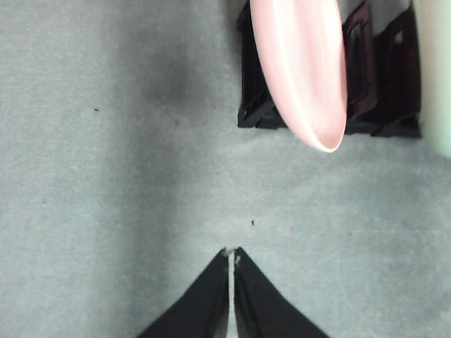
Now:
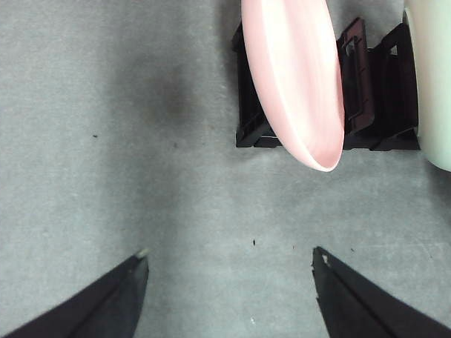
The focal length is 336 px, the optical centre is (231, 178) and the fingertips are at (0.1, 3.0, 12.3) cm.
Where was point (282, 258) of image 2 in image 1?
[279, 239]
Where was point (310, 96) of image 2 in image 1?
[314, 78]
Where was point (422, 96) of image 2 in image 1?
[424, 83]
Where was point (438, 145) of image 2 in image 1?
[439, 133]
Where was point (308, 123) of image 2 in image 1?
[311, 104]
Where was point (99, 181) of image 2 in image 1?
[100, 155]
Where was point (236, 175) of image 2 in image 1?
[237, 155]
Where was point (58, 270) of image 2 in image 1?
[57, 242]
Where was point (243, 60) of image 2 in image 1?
[248, 40]
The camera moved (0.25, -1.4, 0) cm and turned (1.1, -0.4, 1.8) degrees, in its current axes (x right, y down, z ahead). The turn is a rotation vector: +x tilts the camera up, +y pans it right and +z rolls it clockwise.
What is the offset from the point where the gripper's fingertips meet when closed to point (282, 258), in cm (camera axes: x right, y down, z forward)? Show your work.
Match in image 1: (279, 239)
Lens distortion: small
With the camera's turn undone = (279, 239) rotated by (-1.1, 0.4, -1.8) degrees = (284, 244)
Disparity in y = 244 - 258 = -14 px
Pixels from centre = 244 - 178 = 66 px
Depth = (focal length * move down - pixels from centre * move ahead) / disparity = (336 * (-1.4) - 66 * 0) / (-14) = (-470.4 - 0) / (-14) = -470.4 / (-14) = 33.6 cm
Right of the camera = (x - centre x) * depth / focal length = (282 - 231) * 33.6 / 336 = 5.1 cm
Down from the camera = (y - centre y) * depth / focal length = (258 - 178) * 33.6 / 336 = 8.0 cm
From the fingertips = (right, down, depth) - fingertips = (5.1, 8.0, 33.6) - (0.1, 3.0, 12.3) = (5.0, 5.0, 21.3) cm
Is that point where the fingertips would close? no
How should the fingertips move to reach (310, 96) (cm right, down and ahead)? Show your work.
Match in image 1: (314, 78)
Lens distortion: small
With the camera's turn undone = (314, 78) rotated by (-1.1, 0.4, -1.8) degrees = (313, 82)
Disparity in y = 82 - 96 = -14 px
Pixels from centre = 82 - 178 = -96 px
Depth = (focal length * move down - pixels from centre * move ahead) / disparity = (336 * (-1.4) - (-96) * 0) / (-14) = (-470.4 - 0) / (-14) = -470.4 / (-14) = 33.6 cm
Right of the camera = (x - centre x) * depth / focal length = (310 - 231) * 33.6 / 336 = 7.9 cm
Down from the camera = (y - centre y) * depth / focal length = (96 - 178) * 33.6 / 336 = -8.2 cm
From the fingertips = (right, down, depth) - fingertips = (7.9, -8.2, 33.6) - (0.1, 3.0, 12.3) = (7.8, -11.2, 21.3) cm
Is that point where the fingertips would close? no
